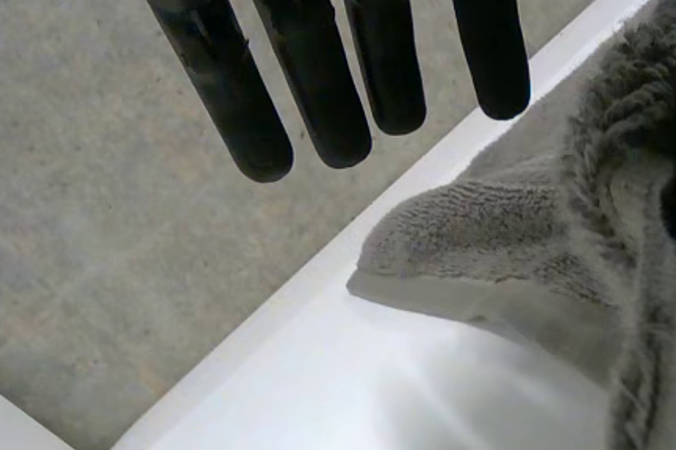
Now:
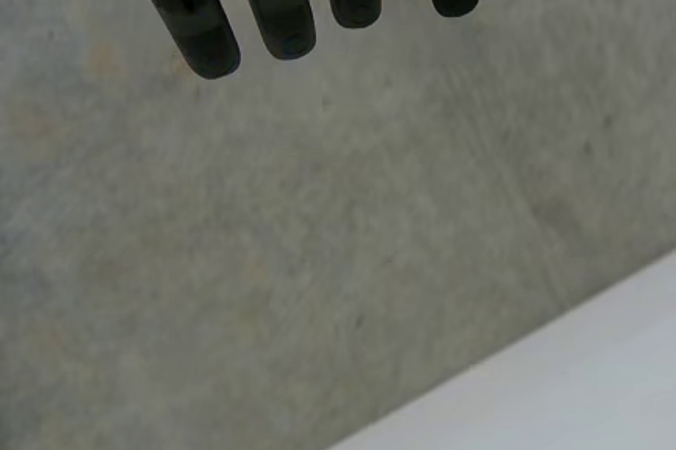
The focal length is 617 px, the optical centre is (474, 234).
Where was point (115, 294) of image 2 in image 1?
[31, 155]
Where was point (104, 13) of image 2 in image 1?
out of view
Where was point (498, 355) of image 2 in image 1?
[447, 137]
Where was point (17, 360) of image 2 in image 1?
out of view
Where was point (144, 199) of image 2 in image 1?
[28, 43]
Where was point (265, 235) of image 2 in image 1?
[177, 60]
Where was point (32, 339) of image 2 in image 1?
out of view
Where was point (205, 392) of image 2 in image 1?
[164, 237]
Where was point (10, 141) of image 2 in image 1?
out of view
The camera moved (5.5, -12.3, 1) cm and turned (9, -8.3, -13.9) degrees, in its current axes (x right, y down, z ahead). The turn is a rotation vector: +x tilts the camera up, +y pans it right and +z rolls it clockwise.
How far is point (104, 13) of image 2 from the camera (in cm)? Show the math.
In image 1: out of view, so can't triangulate
Depth by eye ≈ 58.5 cm
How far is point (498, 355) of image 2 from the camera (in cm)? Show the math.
In image 1: (447, 137)
Lens distortion: small
With the camera's turn undone = (447, 137) rotated by (-9, 8.3, 13.9) degrees = (548, 241)
Parallax in y = 241 − 355 = -114 px
Pixels from centre = 241 − 234 = 7 px
Depth = (focal length × move down − pixels from centre × move ahead) / parallax = (617 × (-12.3) − 7 × 1) / (-114) = (-7589.1 − 7) / (-114) = -7596.1 / (-114) = 66.6 cm
